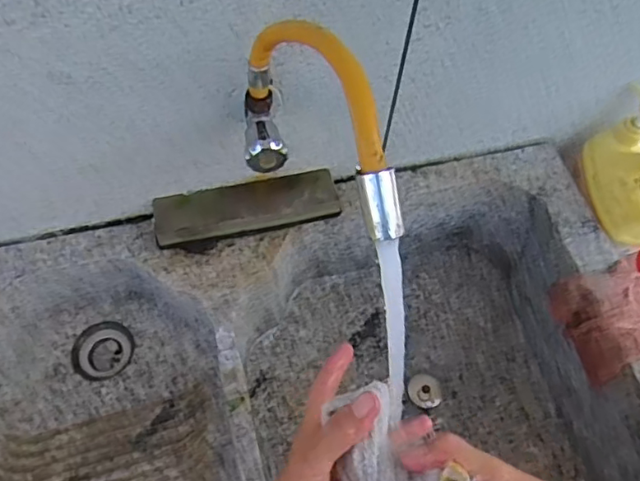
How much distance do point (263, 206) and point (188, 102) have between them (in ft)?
0.503

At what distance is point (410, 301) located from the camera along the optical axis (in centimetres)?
80.1

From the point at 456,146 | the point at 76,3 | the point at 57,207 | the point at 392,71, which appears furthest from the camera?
the point at 456,146

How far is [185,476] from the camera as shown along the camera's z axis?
571mm

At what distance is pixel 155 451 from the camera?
1.935 ft

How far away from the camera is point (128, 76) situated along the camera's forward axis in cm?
46.9

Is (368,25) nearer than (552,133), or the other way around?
(368,25)

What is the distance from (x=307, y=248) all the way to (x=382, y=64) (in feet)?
0.846

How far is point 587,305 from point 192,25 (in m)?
0.488

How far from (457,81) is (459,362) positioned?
0.385 metres

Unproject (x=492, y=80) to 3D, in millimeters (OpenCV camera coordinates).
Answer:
(178, -166, 585)

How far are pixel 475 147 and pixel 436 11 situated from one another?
22.9 cm

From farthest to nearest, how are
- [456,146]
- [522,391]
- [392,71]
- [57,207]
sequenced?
[522,391] > [456,146] > [57,207] > [392,71]

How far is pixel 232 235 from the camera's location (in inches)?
24.77

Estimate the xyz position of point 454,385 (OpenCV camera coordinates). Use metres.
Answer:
(0.180, 0.193, 0.758)

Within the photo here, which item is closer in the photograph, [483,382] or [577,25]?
[577,25]

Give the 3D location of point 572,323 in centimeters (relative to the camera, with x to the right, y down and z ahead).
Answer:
(28.4, 9.3, 63.8)

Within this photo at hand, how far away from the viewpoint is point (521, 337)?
776mm

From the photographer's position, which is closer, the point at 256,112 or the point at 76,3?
the point at 76,3

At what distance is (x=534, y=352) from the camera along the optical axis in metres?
0.758

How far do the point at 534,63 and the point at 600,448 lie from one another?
440 mm

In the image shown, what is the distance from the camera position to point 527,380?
754mm

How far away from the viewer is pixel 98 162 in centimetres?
55.0
